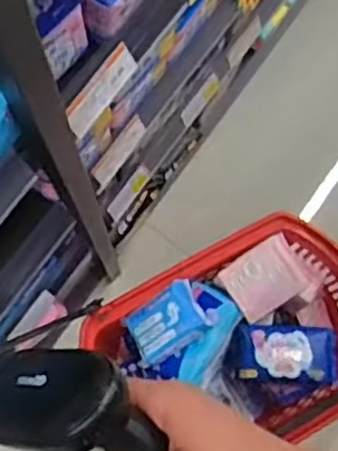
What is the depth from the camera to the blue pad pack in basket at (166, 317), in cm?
114.0
